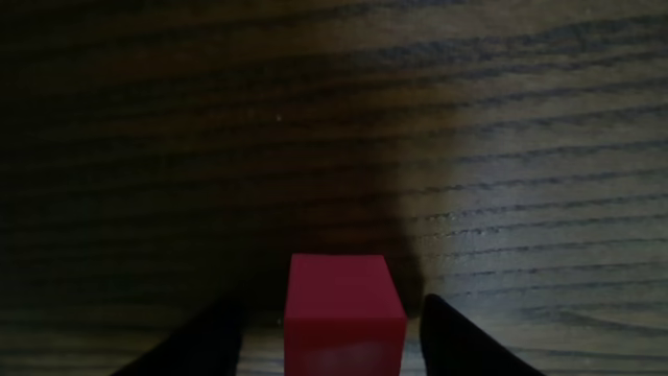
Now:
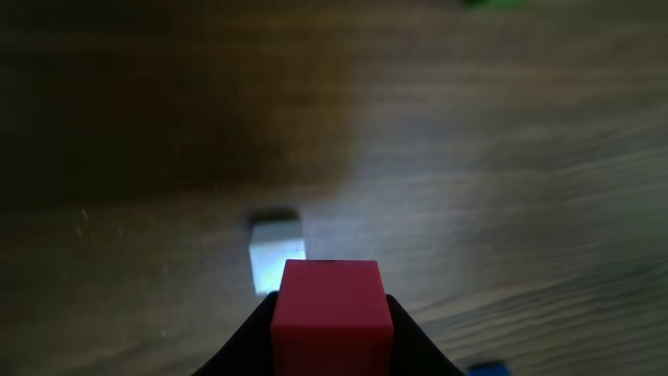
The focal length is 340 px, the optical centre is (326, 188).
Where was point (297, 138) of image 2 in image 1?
out of view
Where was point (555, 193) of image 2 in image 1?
out of view
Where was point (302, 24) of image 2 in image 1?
out of view
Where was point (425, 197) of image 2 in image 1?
out of view
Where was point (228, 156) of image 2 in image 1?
out of view
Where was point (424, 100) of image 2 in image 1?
out of view
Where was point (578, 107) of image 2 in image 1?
out of view
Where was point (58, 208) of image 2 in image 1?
out of view
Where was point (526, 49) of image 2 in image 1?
out of view
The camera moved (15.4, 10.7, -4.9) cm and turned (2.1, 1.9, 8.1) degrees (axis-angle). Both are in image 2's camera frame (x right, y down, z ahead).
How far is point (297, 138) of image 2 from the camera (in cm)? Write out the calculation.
In image 1: out of view, so can't triangulate
Depth by eye: about 17.2 cm
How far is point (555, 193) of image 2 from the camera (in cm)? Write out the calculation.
In image 1: out of view, so can't triangulate
Depth by eye: about 19.5 cm
